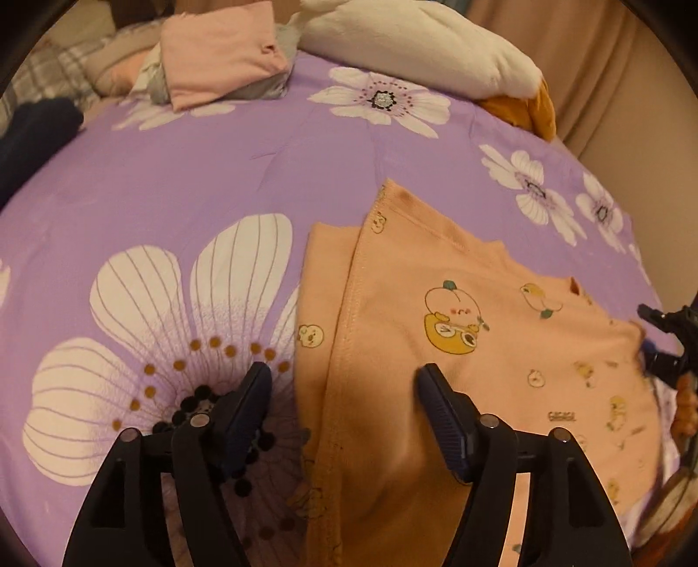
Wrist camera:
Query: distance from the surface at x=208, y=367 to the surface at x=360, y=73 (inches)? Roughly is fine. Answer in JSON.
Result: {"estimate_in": 20}
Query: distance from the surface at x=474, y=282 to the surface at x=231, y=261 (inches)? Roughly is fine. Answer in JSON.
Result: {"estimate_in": 6}
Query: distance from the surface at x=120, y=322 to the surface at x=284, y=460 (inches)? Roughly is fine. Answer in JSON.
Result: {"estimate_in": 4}
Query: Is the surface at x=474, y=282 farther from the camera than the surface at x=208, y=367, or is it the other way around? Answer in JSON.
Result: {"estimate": "surface at x=474, y=282"}
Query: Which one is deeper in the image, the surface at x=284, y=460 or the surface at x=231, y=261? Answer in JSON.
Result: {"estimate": "surface at x=231, y=261"}
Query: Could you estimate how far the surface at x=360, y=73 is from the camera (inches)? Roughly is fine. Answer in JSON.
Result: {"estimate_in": 14}
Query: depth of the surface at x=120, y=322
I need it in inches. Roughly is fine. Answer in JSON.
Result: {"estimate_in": 4}
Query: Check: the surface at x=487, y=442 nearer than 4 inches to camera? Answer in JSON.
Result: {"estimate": true}
